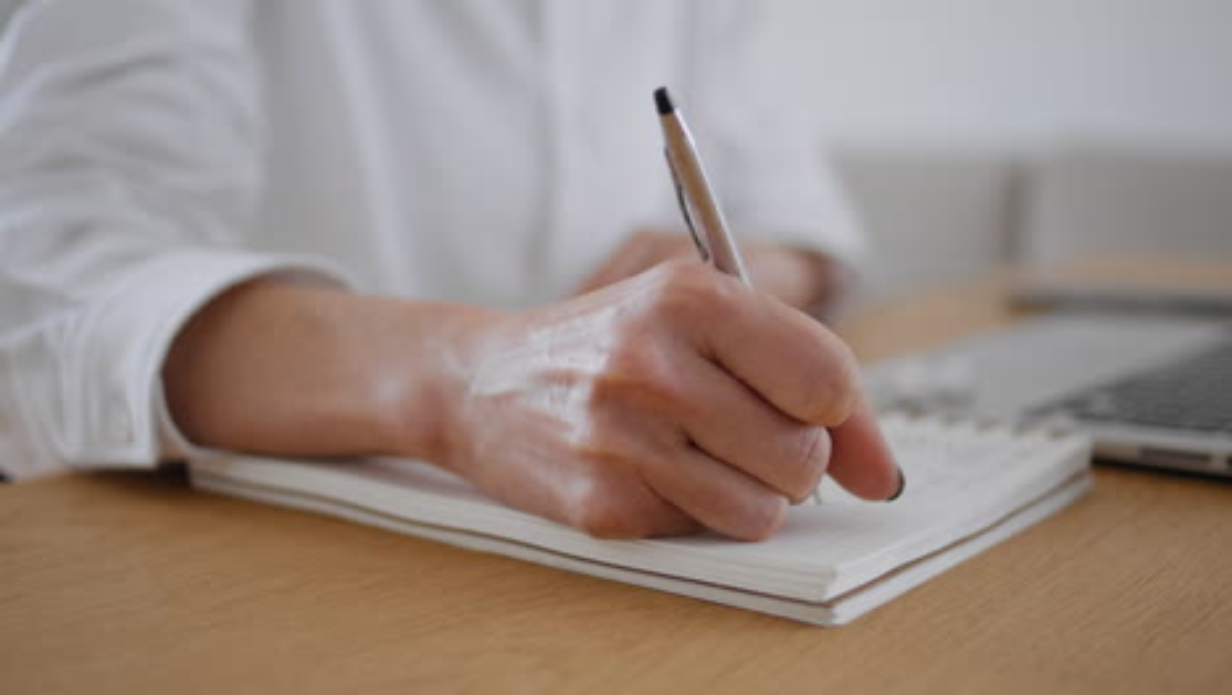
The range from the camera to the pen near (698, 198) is 18.1 inches.
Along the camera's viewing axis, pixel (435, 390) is 19.6 inches out.
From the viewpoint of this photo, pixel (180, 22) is 23.2 inches away.
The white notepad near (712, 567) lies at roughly 17.3 inches from the camera.
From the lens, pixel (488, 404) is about 19.0 inches away.
